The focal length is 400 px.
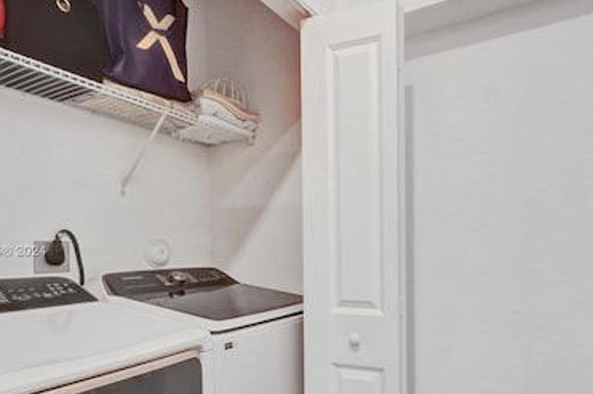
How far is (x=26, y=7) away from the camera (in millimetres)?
1413

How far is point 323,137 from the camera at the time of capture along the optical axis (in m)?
1.50

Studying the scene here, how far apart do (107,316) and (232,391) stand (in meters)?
0.44

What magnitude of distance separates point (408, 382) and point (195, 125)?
1434 mm

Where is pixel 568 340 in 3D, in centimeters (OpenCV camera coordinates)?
(100, 52, 127)

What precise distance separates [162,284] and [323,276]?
2.25 ft

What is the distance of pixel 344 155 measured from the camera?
1461 millimetres

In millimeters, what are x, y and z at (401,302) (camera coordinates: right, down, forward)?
(374, 370, 1309)

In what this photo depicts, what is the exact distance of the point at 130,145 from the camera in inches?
74.2

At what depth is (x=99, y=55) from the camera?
5.13 feet

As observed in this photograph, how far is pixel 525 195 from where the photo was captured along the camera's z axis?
1.42 metres

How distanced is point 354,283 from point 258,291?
1.98 feet

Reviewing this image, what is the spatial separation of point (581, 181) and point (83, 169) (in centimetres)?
188

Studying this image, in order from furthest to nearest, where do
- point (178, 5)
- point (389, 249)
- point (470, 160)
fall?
point (178, 5), point (470, 160), point (389, 249)

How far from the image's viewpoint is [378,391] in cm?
130

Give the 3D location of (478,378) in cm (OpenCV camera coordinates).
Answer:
(74, 73, 143)

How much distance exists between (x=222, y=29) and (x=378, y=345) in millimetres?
1795

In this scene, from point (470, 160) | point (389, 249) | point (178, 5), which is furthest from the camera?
point (178, 5)

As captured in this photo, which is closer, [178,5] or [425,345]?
[425,345]

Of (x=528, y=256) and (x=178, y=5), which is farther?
(x=178, y=5)

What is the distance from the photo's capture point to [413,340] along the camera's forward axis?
62.7 inches

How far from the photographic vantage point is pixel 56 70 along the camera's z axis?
1378mm

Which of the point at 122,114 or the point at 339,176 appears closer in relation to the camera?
the point at 339,176
